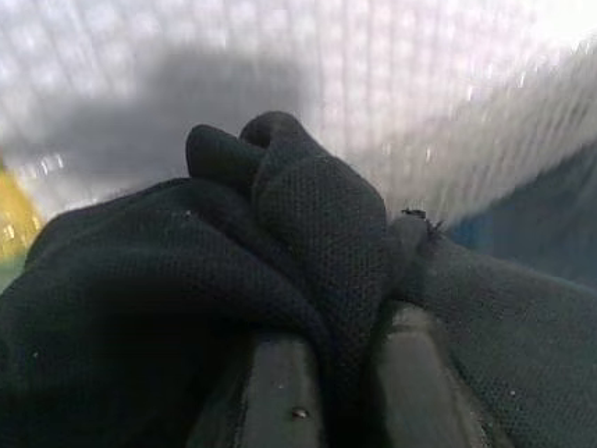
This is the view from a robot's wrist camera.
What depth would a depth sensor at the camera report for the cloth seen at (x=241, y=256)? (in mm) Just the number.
76
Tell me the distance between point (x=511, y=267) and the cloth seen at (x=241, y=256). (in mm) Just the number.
63
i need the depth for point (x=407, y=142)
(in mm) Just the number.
221
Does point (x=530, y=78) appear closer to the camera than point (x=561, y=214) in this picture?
yes
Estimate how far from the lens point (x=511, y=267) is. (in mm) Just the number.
114
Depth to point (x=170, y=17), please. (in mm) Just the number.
144
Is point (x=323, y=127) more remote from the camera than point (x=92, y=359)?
yes
